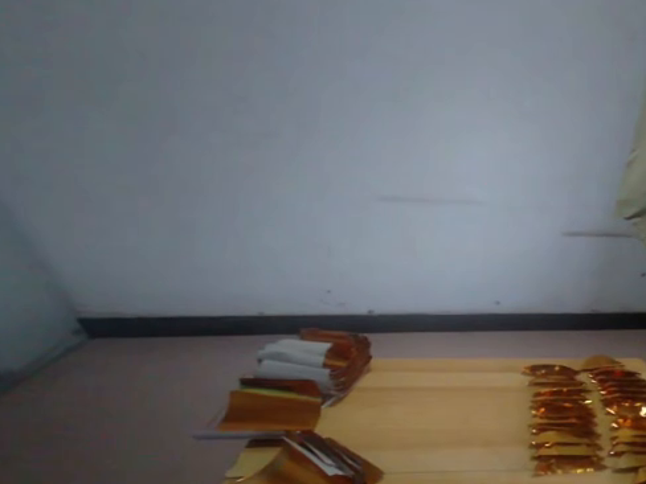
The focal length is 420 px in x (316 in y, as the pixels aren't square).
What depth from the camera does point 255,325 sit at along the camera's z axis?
2068 millimetres

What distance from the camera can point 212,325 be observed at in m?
2.053

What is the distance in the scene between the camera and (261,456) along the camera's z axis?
1.667 ft

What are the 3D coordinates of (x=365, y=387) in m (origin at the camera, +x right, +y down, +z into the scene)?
(0.047, 0.288, 0.634)

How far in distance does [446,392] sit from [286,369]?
22.8 centimetres

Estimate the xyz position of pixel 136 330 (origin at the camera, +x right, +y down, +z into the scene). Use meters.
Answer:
(-0.725, 0.507, 2.117)

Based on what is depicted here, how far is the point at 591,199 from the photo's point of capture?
4.523 feet

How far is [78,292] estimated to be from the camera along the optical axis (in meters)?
1.999

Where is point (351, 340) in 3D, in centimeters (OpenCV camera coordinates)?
(3.2, 20.1, 68.9)

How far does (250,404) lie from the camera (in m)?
0.641

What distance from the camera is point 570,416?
1.492 feet

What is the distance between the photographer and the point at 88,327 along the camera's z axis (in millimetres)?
2178

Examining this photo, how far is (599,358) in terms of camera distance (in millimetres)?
582
